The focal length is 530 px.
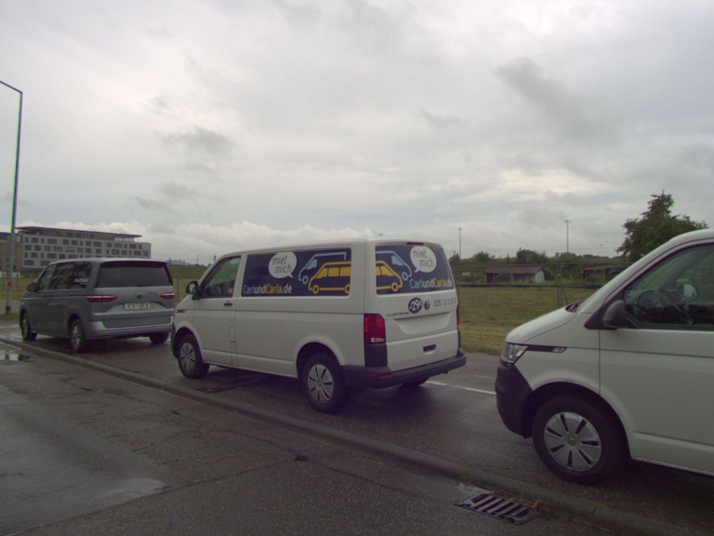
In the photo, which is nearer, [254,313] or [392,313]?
[392,313]

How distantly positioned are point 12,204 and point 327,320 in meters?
18.9

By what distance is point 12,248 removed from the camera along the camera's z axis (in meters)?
19.9

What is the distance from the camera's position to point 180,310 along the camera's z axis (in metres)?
8.18

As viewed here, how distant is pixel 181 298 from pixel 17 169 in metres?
15.9

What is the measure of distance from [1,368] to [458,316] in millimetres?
7642

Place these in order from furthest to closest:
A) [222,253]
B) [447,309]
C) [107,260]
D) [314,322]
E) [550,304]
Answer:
[107,260]
[222,253]
[447,309]
[314,322]
[550,304]

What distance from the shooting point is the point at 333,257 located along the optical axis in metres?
6.04

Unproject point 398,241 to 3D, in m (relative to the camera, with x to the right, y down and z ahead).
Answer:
(0.48, -0.29, 5.97)

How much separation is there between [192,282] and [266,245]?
1.53m

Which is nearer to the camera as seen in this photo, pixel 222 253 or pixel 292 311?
pixel 292 311

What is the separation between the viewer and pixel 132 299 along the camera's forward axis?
35.7 ft

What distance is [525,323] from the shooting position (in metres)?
4.41

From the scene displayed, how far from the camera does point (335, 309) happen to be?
5.87m

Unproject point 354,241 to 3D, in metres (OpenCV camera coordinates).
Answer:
(-0.02, -0.29, 5.85)

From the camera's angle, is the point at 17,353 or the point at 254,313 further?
the point at 17,353

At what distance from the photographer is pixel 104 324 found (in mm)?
10479

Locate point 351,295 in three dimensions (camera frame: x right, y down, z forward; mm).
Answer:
(-51, 288, 5738)

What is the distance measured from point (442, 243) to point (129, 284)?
718 cm

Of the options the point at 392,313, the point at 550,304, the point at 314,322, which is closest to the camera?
the point at 550,304

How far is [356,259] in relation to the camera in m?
5.78

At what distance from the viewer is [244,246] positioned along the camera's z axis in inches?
298

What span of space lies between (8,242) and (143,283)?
1224 cm
